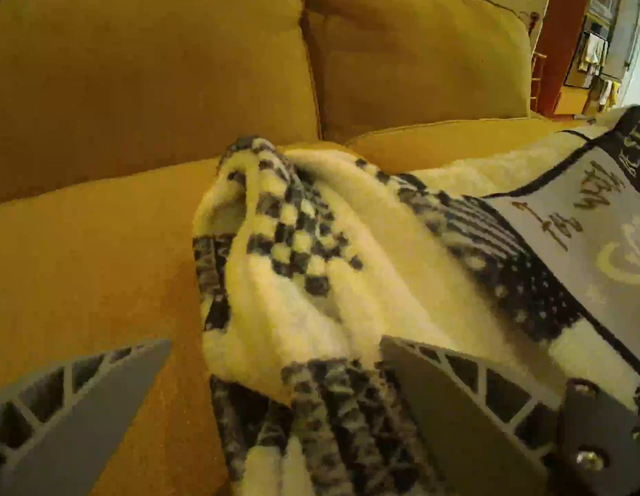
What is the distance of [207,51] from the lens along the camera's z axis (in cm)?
37.7

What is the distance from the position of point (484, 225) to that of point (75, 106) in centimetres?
41.0

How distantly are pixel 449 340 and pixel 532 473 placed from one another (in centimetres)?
8.8

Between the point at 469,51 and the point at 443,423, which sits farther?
the point at 469,51

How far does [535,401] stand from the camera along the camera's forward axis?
0.216 feet

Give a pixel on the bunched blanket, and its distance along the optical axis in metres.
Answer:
[309,281], 0.145 metres

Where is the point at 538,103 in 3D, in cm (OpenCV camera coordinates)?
(209.7, -136.3, 304.2)

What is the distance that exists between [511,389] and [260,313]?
9.1 cm

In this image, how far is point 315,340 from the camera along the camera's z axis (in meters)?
0.130

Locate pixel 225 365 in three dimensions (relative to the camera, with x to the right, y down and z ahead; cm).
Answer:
(-4.2, 5.4, 14.6)

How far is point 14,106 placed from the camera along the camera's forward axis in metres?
0.284

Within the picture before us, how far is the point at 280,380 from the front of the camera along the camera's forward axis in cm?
13.1

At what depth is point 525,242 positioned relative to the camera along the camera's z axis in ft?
0.662

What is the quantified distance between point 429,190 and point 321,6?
1.502 ft

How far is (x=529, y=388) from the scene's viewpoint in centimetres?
7.2

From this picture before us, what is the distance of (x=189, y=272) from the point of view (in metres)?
0.223

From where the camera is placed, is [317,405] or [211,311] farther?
[211,311]

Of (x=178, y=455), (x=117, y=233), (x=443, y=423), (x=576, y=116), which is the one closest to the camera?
(x=443, y=423)
